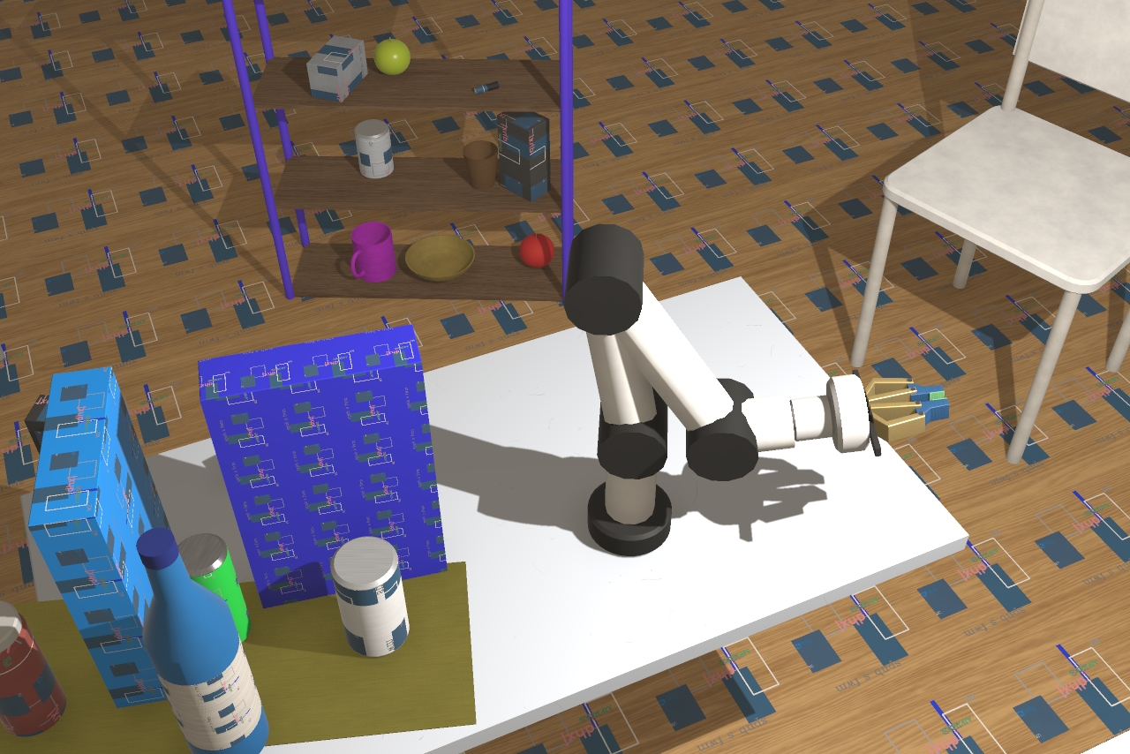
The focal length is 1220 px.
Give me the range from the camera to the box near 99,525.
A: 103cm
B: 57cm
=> A: 103cm
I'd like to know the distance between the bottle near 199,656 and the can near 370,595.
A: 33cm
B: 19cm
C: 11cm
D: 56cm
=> B: 19cm
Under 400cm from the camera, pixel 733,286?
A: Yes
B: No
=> A: Yes
